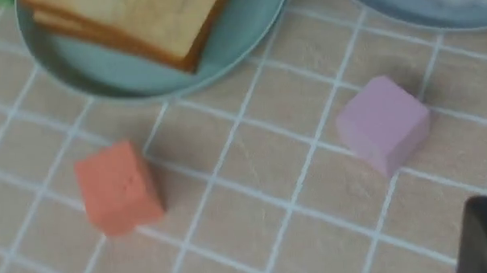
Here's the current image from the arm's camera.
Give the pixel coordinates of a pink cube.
383,123

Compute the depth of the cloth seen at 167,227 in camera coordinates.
can't see any cloth

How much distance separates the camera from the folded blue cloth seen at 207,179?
not in the image

